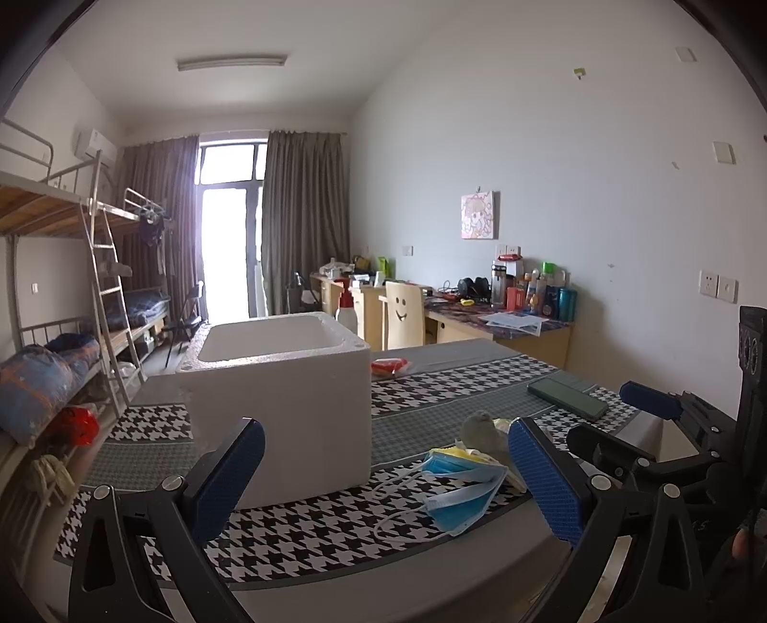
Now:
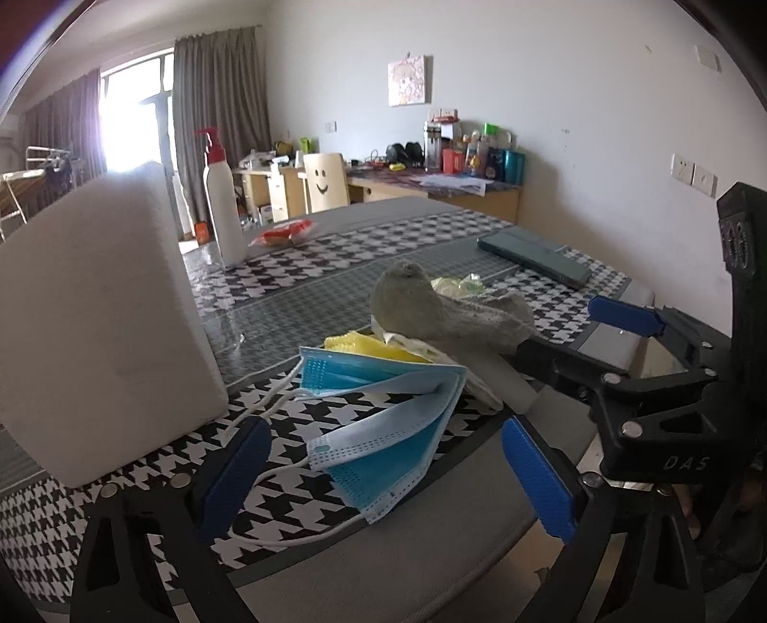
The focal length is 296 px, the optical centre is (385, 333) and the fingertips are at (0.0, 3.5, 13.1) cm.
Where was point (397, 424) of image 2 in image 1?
[471, 493]
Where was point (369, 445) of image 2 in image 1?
[456, 501]
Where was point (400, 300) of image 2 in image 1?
[477, 433]
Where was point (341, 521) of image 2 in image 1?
[436, 535]
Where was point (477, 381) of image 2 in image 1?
[513, 476]
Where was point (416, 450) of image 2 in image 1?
[479, 506]
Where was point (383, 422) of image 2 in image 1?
[463, 493]
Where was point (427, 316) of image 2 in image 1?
[491, 441]
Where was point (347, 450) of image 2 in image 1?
[444, 504]
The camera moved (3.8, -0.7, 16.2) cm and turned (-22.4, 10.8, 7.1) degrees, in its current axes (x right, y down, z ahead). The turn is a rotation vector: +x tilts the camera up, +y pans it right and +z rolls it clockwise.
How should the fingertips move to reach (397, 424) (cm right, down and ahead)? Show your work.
In image 1: (471, 493)
Lens distortion: too large to triangulate
Depth ≈ 14.8 cm
Right of the camera ≈ 0.6 cm
Down from the camera ≈ 4.7 cm
Offset = (right, down, depth) − fingertips = (0.6, 4.7, 14.8) − (0.0, 3.5, 13.1) = (0.6, 1.2, 1.7) cm
If I closed now, would that point be between the fingertips? maybe
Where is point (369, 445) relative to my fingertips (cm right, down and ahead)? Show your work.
In image 1: (456, 501)
Lens distortion: too large to triangulate
Depth ≈ 14.2 cm
Right of the camera ≈ -0.8 cm
Down from the camera ≈ 5.7 cm
Offset = (right, down, depth) − fingertips = (-0.8, 5.7, 14.2) − (0.0, 3.5, 13.1) = (-0.8, 2.2, 1.1) cm
If I closed now, would that point be between the fingertips? no
